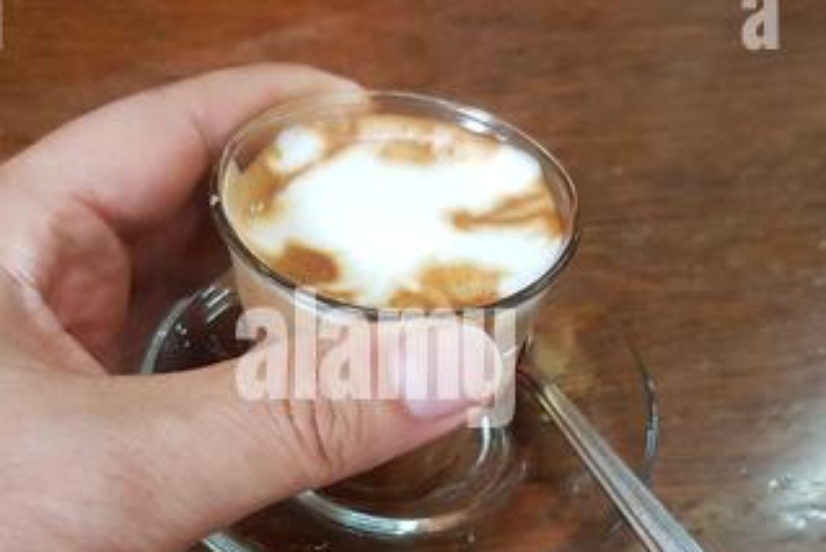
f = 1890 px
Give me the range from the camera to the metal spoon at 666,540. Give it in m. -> 0.305 m
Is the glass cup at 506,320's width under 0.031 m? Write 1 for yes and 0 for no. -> 0
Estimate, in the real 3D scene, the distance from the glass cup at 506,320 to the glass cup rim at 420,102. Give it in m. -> 0.060 m
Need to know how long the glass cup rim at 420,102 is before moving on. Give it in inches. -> 2.7 in
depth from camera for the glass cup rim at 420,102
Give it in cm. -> 35.1 cm
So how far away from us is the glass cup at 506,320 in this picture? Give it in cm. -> 31.0 cm
